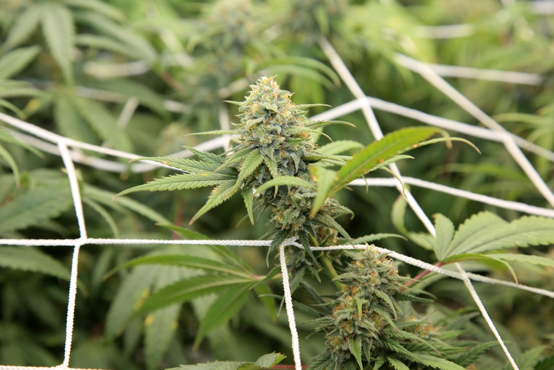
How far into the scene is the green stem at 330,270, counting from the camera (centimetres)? 41.5 cm
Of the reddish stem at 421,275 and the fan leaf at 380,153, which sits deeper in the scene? the reddish stem
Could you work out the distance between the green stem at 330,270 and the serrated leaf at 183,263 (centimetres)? 10.7 cm
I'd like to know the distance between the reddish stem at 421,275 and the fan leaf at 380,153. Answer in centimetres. 12.0 cm
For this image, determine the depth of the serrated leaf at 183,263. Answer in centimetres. 44.7 cm
